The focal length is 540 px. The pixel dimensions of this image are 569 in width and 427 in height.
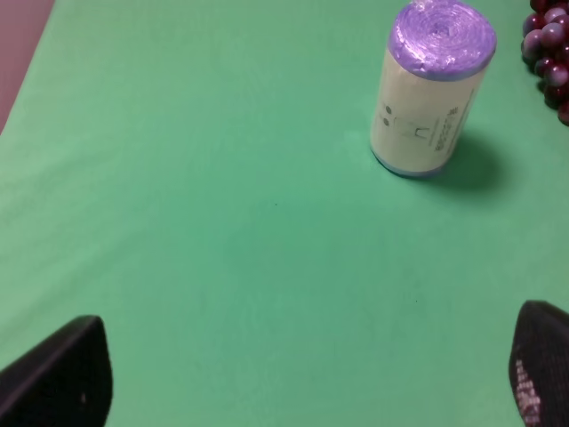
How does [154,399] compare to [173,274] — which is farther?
[173,274]

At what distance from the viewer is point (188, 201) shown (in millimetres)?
403

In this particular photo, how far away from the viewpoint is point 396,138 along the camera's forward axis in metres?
0.384

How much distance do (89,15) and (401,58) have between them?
31.8cm

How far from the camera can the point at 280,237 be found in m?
0.386

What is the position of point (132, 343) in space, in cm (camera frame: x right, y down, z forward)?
(-9.7, 8.5, 34.8)

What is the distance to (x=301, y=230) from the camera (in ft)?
1.278

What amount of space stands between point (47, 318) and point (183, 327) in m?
0.089

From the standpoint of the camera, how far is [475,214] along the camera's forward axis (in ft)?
1.295

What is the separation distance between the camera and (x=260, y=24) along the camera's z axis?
49.9cm

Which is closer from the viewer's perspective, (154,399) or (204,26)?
(154,399)

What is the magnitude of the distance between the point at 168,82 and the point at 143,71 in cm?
2.6

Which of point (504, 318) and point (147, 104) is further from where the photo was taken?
point (147, 104)

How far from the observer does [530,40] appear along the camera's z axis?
44.2cm

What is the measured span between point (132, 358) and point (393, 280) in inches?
6.99

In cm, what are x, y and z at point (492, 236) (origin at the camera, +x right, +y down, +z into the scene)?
(14.8, 1.8, 38.6)

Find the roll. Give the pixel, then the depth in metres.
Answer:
(430, 89), 0.334 metres

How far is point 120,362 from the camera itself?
0.342 metres
